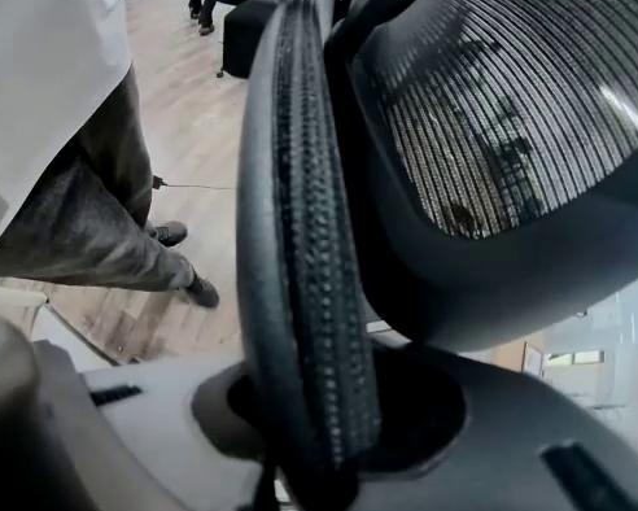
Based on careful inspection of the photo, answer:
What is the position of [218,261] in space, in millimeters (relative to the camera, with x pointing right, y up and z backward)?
(-506, -34, -948)

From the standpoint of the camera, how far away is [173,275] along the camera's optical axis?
24.86 inches

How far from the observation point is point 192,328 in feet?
2.738

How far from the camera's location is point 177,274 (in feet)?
2.153

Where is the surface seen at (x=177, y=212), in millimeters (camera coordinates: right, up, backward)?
(-747, 212, -906)

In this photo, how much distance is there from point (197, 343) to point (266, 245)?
1031mm

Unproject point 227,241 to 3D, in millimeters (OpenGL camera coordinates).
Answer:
(-476, 65, -982)

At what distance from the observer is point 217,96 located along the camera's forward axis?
1.092m

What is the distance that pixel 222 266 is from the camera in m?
0.949

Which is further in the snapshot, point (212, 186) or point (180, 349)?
point (212, 186)

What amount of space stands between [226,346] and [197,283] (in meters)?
0.334

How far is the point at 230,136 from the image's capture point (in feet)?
3.580

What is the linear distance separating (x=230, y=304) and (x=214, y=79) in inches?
64.08

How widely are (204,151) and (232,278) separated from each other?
0.777 m

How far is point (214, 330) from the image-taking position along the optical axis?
0.873 meters

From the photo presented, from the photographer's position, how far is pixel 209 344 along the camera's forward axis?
85.0 cm

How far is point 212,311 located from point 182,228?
428 millimetres

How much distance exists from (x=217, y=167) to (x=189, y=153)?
0.643 ft

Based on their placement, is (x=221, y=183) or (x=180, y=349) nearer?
(x=180, y=349)

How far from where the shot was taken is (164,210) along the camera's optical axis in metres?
0.878
